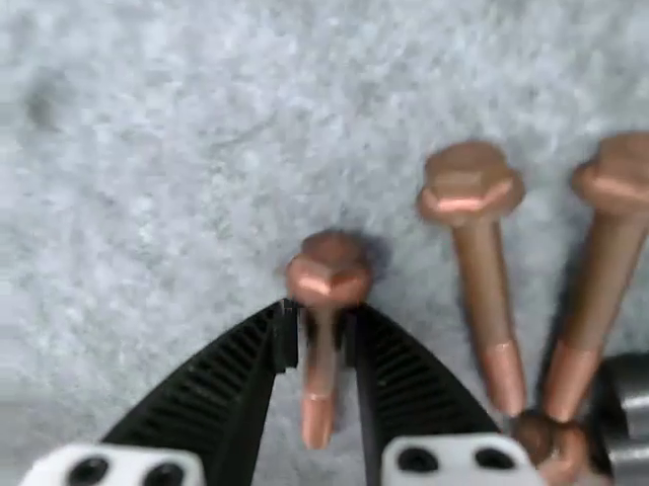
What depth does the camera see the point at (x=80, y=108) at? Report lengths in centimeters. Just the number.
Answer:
10.3
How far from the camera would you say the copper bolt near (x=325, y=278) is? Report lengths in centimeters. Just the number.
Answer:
9.9
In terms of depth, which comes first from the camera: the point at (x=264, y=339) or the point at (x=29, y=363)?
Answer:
point at (x=264, y=339)
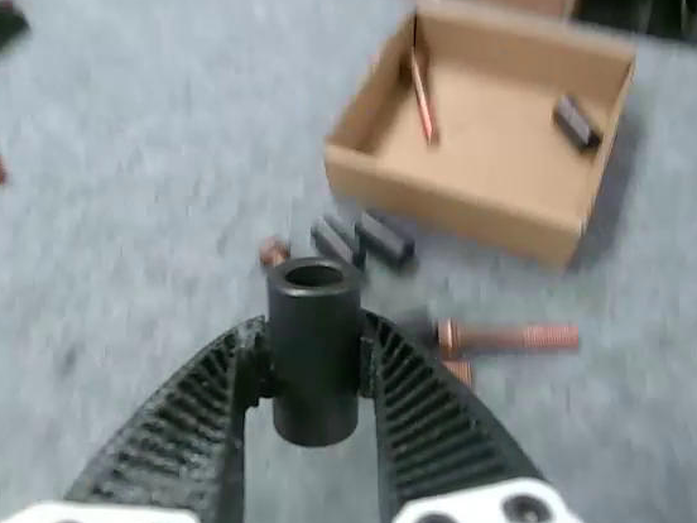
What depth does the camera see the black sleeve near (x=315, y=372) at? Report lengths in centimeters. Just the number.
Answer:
11.9
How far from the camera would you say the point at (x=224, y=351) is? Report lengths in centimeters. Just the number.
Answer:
11.3
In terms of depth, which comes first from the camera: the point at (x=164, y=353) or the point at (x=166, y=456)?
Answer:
point at (x=166, y=456)
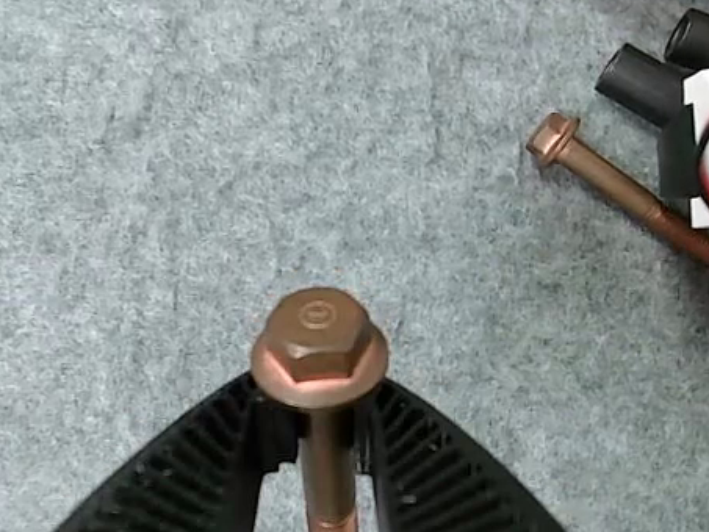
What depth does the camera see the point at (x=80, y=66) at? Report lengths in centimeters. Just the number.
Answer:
26.0
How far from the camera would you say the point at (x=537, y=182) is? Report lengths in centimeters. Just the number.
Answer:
24.5
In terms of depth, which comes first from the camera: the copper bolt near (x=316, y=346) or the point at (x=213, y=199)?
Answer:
copper bolt near (x=316, y=346)
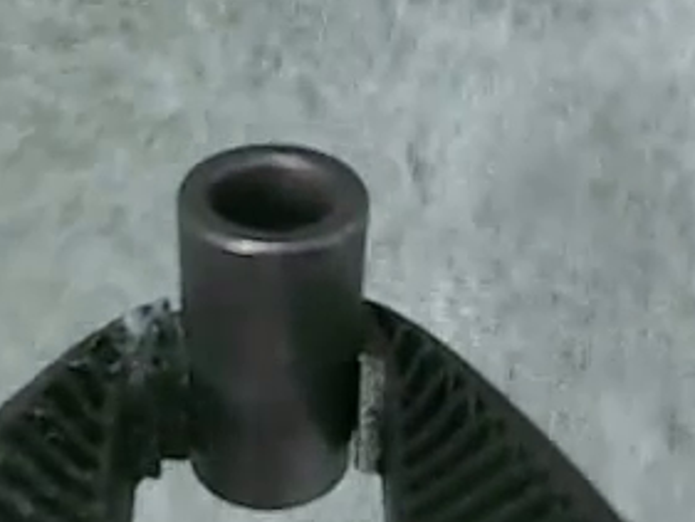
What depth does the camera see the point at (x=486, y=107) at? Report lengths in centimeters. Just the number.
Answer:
20.8
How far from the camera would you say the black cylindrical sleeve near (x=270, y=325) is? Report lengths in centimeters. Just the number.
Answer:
11.5
